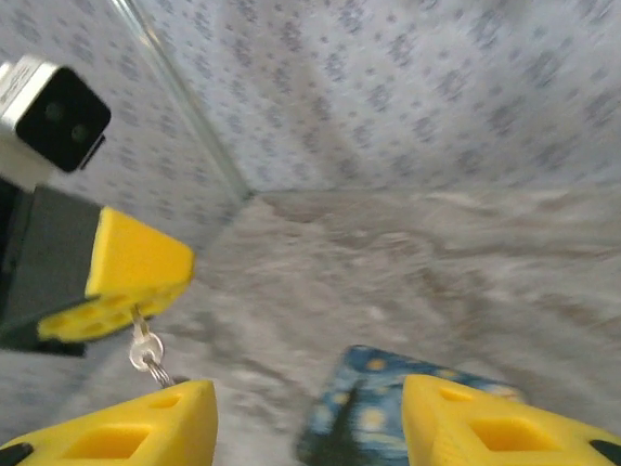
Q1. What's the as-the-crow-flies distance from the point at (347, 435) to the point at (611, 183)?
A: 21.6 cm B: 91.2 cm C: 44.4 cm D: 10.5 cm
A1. C

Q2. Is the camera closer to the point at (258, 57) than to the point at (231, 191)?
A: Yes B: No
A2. A

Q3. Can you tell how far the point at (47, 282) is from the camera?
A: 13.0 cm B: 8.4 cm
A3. A

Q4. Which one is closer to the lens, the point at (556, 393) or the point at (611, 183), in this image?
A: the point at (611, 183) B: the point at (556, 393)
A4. B

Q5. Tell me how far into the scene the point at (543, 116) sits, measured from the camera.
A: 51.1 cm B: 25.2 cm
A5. A

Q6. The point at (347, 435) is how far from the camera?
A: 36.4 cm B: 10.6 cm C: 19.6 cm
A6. A

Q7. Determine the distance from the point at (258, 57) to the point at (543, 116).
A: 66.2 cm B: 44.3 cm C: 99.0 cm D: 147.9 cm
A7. B

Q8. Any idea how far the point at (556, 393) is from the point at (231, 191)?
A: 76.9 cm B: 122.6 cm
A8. A

